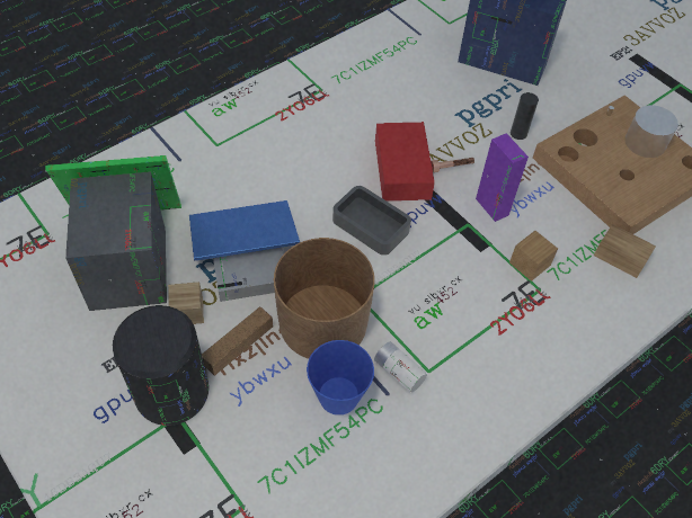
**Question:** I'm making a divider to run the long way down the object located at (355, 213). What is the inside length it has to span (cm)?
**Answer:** 7

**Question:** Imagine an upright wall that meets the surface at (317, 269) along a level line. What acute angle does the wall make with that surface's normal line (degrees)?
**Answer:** 88

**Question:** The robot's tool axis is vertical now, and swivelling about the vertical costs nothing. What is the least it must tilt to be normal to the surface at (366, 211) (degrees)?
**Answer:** 1

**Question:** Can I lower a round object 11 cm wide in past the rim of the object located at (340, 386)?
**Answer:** no

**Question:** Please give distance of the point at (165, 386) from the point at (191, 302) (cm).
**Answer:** 13

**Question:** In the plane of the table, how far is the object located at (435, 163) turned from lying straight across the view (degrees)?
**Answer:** 13

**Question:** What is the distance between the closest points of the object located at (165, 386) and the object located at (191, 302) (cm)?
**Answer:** 4

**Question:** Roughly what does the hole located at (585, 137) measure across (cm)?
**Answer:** 3

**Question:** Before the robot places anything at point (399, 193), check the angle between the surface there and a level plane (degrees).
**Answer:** 90

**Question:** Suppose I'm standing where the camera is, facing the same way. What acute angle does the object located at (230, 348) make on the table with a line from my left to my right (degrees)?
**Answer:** 46

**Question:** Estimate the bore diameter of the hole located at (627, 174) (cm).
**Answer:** 2

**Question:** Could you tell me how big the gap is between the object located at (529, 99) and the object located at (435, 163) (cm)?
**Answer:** 7

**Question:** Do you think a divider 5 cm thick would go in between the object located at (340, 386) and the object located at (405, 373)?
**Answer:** no

